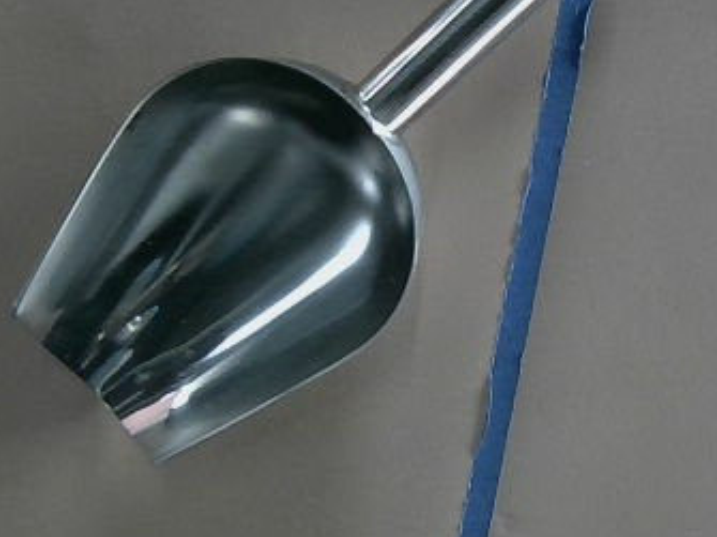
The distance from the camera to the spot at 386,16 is 32.3 centimetres.
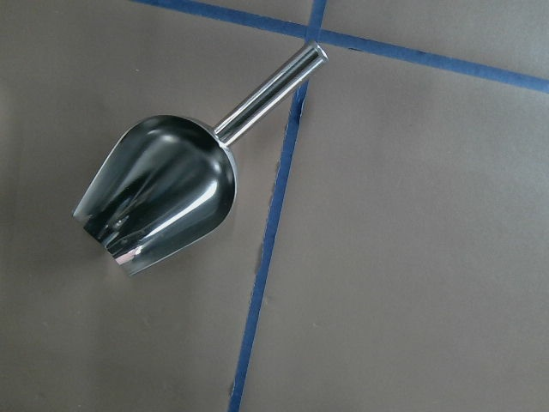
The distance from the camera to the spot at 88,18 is 31.5 centimetres.
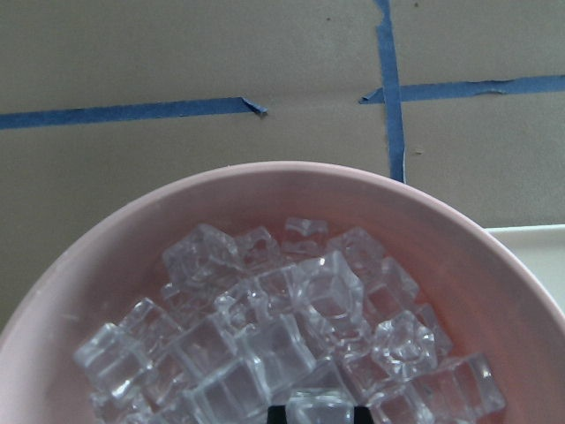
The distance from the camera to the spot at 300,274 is 16.9 centimetres.
